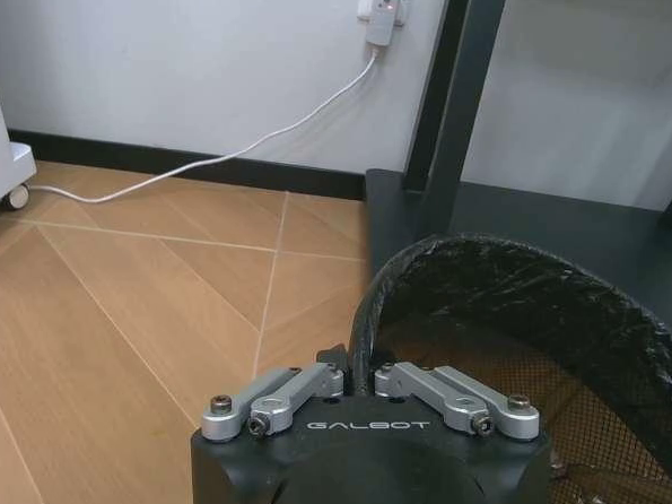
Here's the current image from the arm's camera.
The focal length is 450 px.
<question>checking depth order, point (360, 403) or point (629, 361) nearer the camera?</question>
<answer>point (360, 403)</answer>
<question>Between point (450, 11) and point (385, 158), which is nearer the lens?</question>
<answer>point (450, 11)</answer>
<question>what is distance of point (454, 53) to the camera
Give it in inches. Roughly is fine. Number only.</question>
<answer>27</answer>
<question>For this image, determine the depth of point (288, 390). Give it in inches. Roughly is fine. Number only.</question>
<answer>6</answer>
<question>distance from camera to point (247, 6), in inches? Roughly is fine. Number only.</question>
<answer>30</answer>
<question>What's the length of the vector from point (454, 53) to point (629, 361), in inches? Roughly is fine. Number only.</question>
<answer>22</answer>
